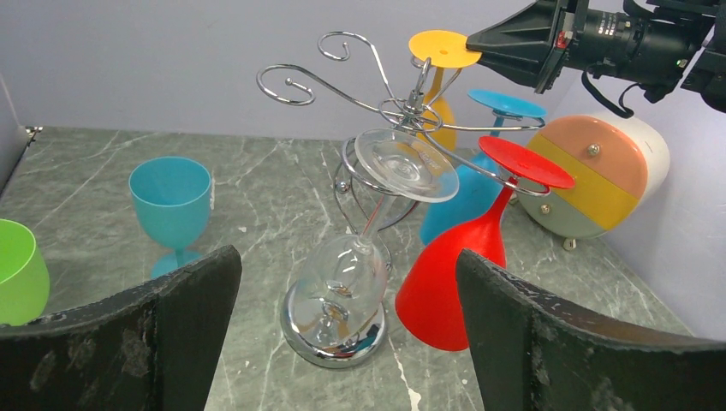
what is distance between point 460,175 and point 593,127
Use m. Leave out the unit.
0.438

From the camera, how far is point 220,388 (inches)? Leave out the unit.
16.3

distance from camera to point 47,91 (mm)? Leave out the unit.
627

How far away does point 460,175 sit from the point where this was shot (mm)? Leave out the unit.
390

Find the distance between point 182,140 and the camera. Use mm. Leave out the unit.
718

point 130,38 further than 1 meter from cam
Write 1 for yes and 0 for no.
0

